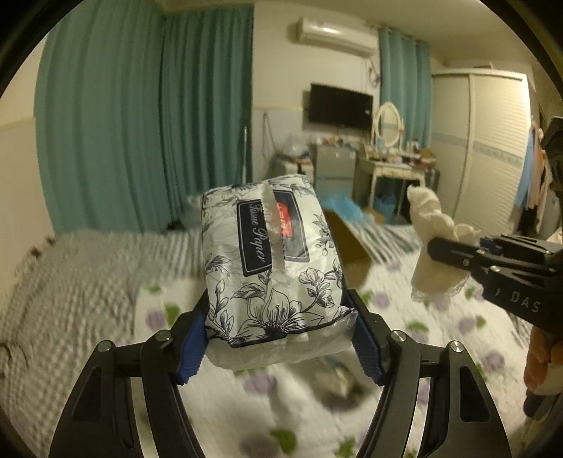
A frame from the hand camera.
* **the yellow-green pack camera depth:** Not found
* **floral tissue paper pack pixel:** (271, 268)
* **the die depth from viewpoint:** No die in this image
